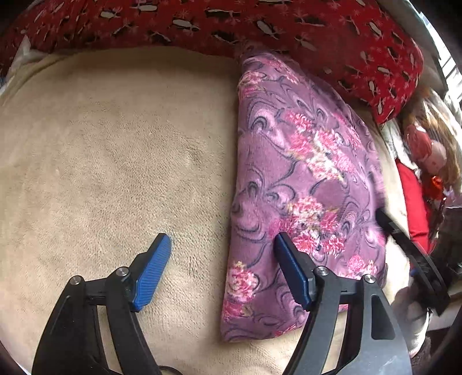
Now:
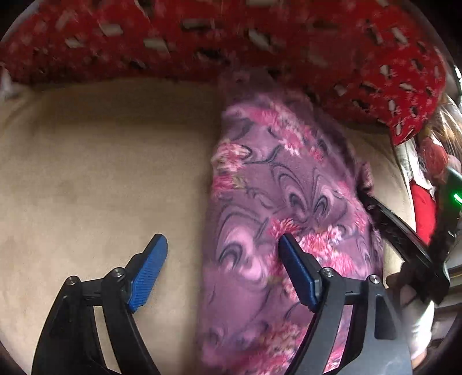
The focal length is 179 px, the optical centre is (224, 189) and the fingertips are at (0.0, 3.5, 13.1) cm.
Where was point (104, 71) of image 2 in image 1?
[130, 42]
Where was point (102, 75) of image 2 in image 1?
[127, 45]
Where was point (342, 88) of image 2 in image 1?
[328, 69]
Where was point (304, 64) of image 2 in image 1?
[298, 49]
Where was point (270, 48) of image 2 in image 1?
[273, 34]
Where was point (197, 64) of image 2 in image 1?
[214, 42]
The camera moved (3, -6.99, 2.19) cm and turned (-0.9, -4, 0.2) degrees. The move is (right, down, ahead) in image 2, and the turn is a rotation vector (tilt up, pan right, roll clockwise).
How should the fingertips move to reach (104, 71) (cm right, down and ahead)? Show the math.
In image 1: (130, 42)
Lens distortion: too large to triangulate
Estimated depth ≈ 15.5 cm
Right of the camera ≈ -16.0 cm
Down from the camera ≈ -15.6 cm
From the fingertips = (right, down, depth) - fingertips = (-16.0, -15.6, 15.5) - (0.0, 3.5, 13.1) = (-16.0, -19.1, 2.4) cm
Between the fingers? no
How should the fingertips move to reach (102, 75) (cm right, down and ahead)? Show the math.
In image 1: (127, 45)
Lens distortion: too large to triangulate
Estimated depth ≈ 16.0 cm
Right of the camera ≈ -16.6 cm
Down from the camera ≈ -15.5 cm
From the fingertips = (right, down, depth) - fingertips = (-16.6, -15.5, 16.0) - (0.0, 3.5, 13.1) = (-16.6, -19.0, 2.9) cm
Between the fingers? no
